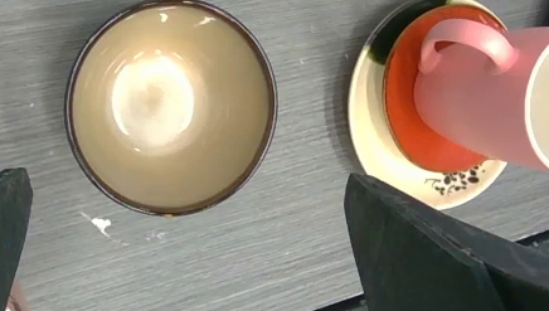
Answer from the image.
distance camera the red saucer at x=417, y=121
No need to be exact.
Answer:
I'd estimate 39 cm.
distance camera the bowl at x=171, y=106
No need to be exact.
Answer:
I'd estimate 32 cm.
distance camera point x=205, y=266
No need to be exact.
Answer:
I'd estimate 36 cm.
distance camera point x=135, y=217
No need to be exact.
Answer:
I'd estimate 33 cm.
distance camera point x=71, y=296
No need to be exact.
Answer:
I'd estimate 32 cm.
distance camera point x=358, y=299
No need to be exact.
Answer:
I'd estimate 42 cm.
